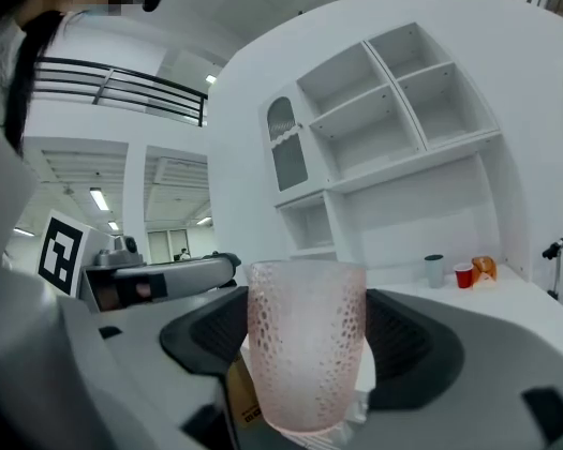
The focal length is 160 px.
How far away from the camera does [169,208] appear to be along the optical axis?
4312 millimetres

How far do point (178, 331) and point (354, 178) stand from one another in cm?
62.7

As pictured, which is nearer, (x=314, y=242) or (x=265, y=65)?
(x=314, y=242)

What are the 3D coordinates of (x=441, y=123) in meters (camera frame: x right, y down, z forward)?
(0.704, -0.450, 0.439)

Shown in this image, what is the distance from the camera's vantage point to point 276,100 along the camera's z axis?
30.19 inches

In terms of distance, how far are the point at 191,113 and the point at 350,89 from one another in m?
2.48

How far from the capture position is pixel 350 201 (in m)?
0.80

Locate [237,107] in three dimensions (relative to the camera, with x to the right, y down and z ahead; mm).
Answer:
(-511, -1266, 1512)

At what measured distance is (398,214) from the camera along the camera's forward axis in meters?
0.64

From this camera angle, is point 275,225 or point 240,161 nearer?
point 275,225

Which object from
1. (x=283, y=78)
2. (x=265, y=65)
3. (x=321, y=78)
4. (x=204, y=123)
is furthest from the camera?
(x=204, y=123)

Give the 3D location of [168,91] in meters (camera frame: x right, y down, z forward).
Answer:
(-1.797, -1.981, 1.797)

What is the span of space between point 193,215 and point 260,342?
6.20 m

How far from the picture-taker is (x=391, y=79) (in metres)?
0.39

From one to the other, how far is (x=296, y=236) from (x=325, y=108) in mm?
789

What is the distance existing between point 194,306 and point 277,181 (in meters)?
0.77

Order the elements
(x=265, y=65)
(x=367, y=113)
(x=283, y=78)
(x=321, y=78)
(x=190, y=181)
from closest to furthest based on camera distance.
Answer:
(x=367, y=113) < (x=321, y=78) < (x=283, y=78) < (x=265, y=65) < (x=190, y=181)

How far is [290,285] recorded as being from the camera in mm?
74

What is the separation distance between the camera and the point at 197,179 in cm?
296.0

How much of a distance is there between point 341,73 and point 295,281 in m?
1.04

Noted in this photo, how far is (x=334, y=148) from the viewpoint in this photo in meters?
0.82

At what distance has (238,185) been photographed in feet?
4.95

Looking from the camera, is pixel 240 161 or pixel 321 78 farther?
pixel 240 161
